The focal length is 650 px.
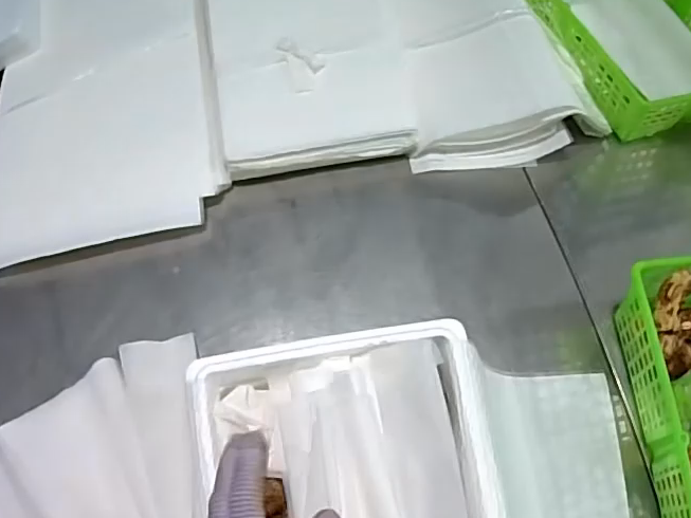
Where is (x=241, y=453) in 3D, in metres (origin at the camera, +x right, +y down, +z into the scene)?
(-0.065, 0.119, 0.387)

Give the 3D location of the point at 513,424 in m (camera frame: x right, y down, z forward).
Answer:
(0.161, 0.155, 0.594)

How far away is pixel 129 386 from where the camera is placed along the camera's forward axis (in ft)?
1.882

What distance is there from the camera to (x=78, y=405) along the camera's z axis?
0.559 metres

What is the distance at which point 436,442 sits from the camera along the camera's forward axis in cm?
48.4

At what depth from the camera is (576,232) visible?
27.29 inches

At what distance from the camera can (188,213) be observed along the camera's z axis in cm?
67.5

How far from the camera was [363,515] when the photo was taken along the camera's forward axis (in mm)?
427

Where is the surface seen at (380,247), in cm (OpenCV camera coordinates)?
(3.5, -1.2, 67.3)

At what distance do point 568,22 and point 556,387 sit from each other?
449mm

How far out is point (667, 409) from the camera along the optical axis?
0.522 m

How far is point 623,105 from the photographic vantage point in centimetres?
70.6

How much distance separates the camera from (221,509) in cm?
37.3
